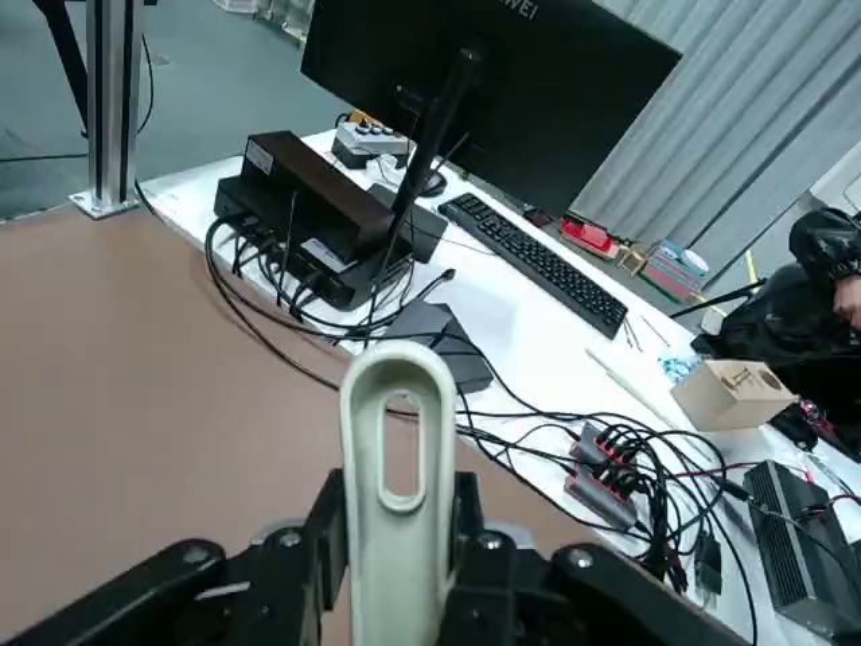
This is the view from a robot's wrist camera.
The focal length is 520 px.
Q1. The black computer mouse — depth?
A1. Close to 1.154 m.

